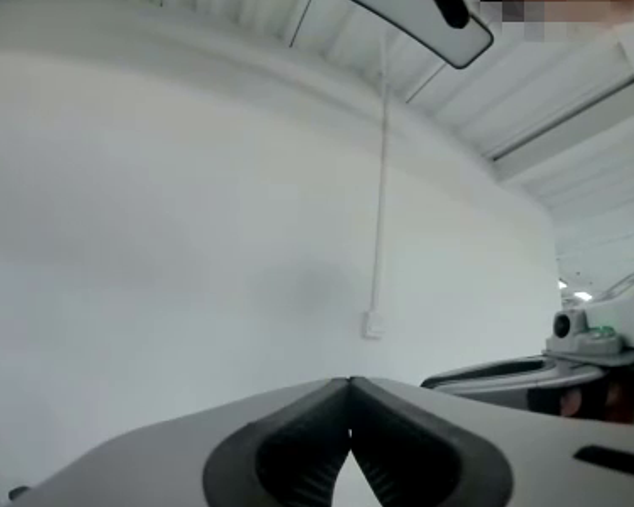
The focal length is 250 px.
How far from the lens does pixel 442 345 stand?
109.8 centimetres

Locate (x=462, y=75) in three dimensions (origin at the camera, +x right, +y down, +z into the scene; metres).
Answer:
(0.718, -0.936, 1.034)

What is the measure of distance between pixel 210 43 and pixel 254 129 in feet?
1.96

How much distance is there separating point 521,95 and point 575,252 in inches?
97.75

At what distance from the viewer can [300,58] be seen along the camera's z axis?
1139mm

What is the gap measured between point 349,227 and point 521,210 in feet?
6.09

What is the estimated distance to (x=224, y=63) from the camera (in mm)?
1176

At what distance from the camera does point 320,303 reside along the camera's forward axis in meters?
0.95

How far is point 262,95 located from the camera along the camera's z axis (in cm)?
119.5

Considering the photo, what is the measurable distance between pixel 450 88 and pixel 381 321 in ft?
4.16

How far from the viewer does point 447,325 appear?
1.15 metres

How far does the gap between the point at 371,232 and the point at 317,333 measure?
0.53m

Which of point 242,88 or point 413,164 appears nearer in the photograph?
point 242,88

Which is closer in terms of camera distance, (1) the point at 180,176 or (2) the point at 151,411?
(2) the point at 151,411

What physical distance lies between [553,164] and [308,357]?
1.87m

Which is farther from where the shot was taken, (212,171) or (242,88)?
(242,88)

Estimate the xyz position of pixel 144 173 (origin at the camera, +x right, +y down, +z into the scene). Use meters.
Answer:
(-0.653, -0.302, 0.868)

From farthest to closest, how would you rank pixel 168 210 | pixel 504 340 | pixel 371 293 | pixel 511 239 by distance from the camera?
1. pixel 511 239
2. pixel 504 340
3. pixel 371 293
4. pixel 168 210

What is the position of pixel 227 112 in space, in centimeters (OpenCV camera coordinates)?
(-42.5, -65.1, 109.0)

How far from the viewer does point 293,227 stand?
1018 millimetres

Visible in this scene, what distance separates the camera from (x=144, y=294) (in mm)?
739

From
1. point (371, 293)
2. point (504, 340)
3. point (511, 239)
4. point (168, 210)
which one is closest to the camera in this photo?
point (168, 210)

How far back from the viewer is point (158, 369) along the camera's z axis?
2.224ft
